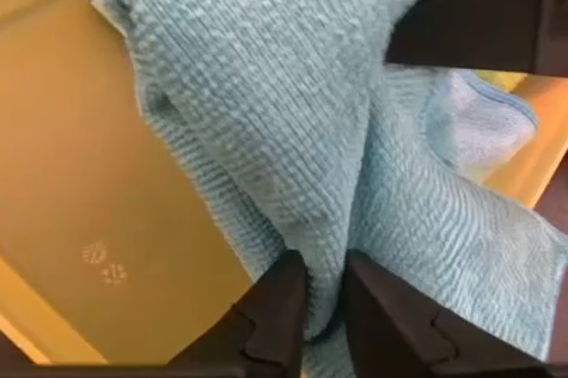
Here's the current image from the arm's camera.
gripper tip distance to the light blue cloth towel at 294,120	38 mm
